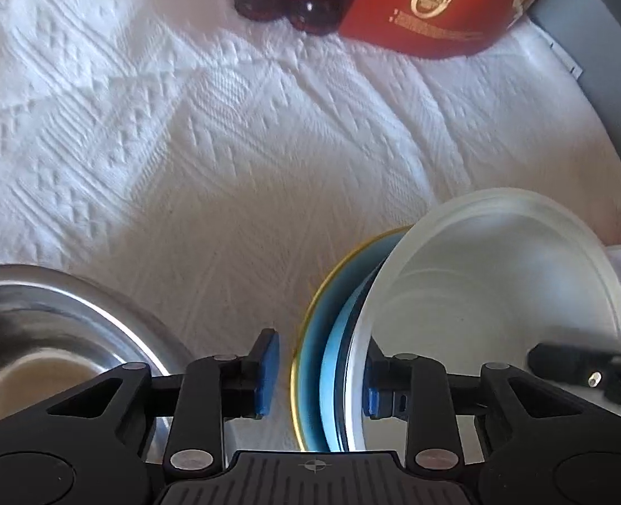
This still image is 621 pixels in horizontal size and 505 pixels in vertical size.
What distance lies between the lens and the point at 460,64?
33.9 centimetres

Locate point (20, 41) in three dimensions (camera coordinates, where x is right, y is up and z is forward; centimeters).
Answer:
(-19.2, 13.7, 20.0)

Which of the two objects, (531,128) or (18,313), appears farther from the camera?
(531,128)

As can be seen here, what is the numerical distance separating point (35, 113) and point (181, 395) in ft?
0.745

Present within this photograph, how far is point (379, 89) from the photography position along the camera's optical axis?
0.983 ft

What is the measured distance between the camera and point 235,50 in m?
0.269

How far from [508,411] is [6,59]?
31.1 cm

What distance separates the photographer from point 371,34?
303 millimetres

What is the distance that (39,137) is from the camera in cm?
21.1

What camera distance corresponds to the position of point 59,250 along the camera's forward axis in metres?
0.205

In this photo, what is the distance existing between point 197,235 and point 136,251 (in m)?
0.036

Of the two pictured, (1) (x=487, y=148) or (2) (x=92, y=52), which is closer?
(2) (x=92, y=52)

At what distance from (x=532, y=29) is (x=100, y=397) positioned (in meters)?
0.492

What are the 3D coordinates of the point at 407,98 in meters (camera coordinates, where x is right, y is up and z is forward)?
(0.076, 0.121, 0.306)

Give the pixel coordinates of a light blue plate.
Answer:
(333, 372)

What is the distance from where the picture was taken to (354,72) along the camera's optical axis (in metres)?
0.297

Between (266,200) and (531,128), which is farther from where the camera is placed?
(531,128)

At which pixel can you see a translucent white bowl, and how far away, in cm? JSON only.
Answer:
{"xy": [496, 298], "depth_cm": 17.2}

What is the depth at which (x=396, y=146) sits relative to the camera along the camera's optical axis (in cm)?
28.8
